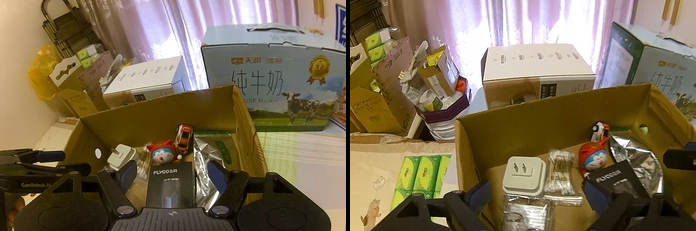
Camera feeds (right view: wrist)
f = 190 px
Question: In the real world, how wide is the white plug adapter at (x=524, y=176) (inches)?
Answer: 2.5

Question: In this picture, how far from the camera is the white carton at (x=536, y=71) (inches)?
Answer: 11.0

